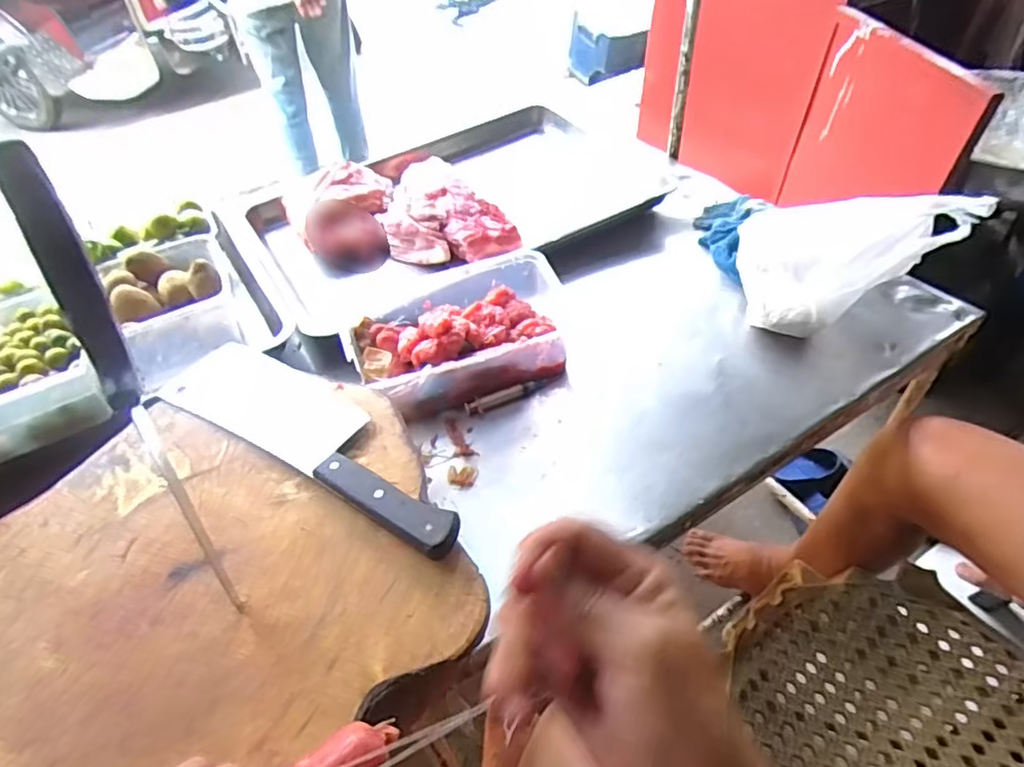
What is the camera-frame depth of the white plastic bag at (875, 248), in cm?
69.2
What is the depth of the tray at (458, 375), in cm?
71.8
